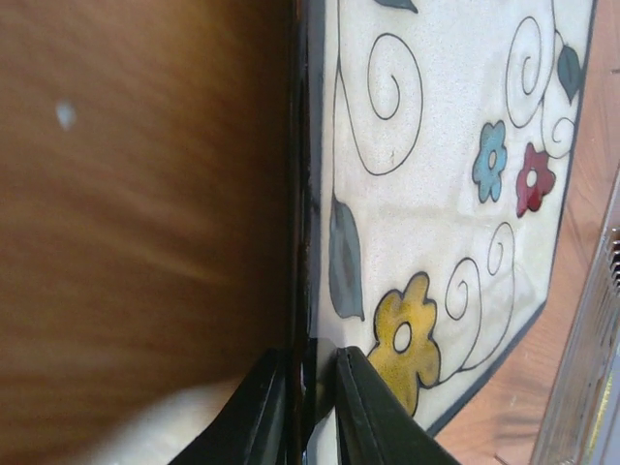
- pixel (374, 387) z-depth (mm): 69
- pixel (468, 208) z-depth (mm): 157
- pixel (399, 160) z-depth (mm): 117
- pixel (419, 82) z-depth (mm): 117
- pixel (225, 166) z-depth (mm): 84
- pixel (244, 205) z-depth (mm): 90
